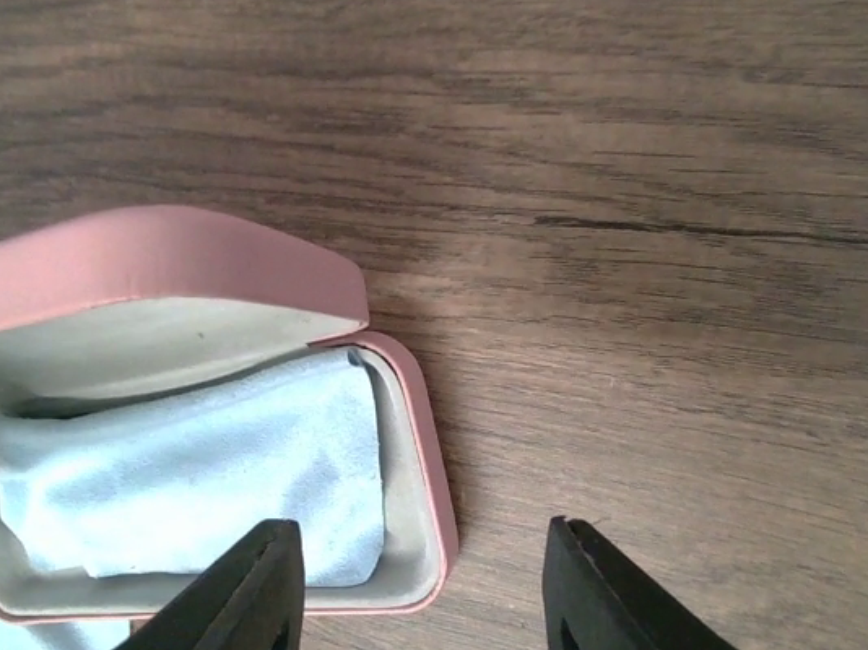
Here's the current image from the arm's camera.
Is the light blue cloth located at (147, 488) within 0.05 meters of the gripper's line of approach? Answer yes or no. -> No
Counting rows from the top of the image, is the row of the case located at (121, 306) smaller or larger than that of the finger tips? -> Smaller
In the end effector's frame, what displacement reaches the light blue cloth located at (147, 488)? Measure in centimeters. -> 8.1 centimeters to the left, 4.9 centimeters down and 7.6 centimeters forward
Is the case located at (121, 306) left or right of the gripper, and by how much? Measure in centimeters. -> 4.3 centimeters to the left
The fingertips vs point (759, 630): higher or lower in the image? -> Higher
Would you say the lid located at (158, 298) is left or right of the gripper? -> Left
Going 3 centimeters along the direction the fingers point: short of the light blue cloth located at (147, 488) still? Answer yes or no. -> Yes
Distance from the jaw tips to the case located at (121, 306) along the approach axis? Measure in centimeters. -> 1.0 centimeters
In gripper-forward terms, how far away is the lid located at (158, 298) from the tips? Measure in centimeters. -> 0.9 centimeters
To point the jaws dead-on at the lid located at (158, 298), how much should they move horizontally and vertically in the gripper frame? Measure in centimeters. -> 3.7 centimeters to the left and 3.8 centimeters up
